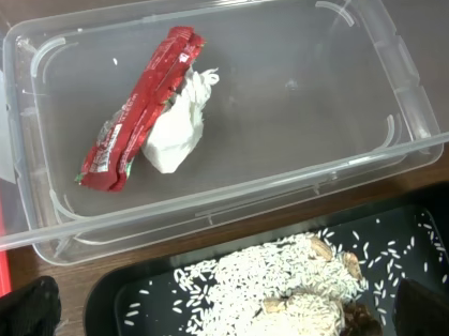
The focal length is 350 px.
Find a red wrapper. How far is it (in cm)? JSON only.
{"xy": [104, 173], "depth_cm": 21.0}
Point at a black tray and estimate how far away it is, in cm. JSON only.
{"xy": [439, 212], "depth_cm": 26.2}
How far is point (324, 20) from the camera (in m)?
0.305
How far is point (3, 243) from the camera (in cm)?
13.7
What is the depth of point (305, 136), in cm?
27.5
